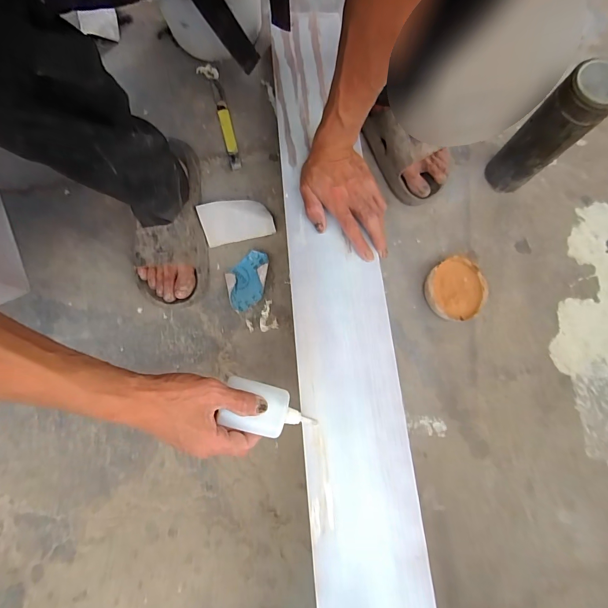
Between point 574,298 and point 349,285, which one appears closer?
point 349,285

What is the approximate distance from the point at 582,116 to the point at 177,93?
0.616m

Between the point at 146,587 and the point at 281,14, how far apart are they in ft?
2.650

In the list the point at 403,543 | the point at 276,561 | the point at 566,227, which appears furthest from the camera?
the point at 566,227

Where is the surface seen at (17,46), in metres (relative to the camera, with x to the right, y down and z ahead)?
(-0.173, -0.157, 0.213)

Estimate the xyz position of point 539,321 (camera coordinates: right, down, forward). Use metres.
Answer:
(0.385, 0.028, 0.549)

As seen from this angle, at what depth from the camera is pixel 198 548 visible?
0.515 metres

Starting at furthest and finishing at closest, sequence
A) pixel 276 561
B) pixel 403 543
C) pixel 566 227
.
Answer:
1. pixel 566 227
2. pixel 276 561
3. pixel 403 543

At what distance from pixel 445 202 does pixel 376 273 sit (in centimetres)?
24.2

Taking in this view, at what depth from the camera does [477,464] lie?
518 mm

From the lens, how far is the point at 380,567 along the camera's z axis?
0.358m

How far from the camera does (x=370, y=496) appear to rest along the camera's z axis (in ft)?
1.234

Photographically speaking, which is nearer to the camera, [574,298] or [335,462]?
[335,462]

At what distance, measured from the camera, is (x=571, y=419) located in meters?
0.525

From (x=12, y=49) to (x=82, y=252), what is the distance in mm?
416

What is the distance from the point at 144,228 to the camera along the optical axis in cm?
51.0

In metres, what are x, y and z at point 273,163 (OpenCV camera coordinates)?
(-0.052, -0.245, 0.598)

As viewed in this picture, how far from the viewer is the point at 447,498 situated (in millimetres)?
511

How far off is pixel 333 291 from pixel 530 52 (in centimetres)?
76.3

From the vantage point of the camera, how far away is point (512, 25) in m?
0.748

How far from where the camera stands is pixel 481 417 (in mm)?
532

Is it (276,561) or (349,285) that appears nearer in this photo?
(349,285)

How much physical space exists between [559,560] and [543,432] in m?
0.171
